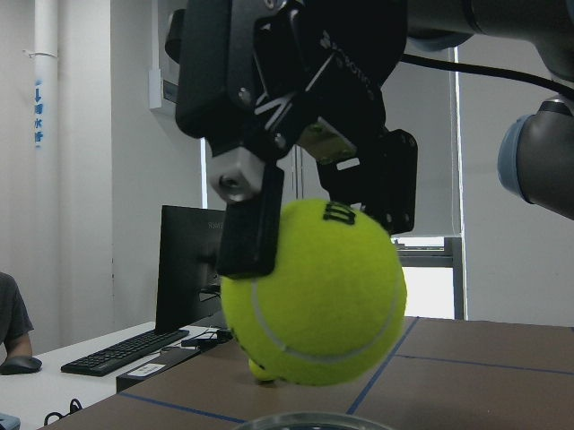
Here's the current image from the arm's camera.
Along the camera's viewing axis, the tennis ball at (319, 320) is 0.131 meters out.
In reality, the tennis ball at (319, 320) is 0.064 meters wide.
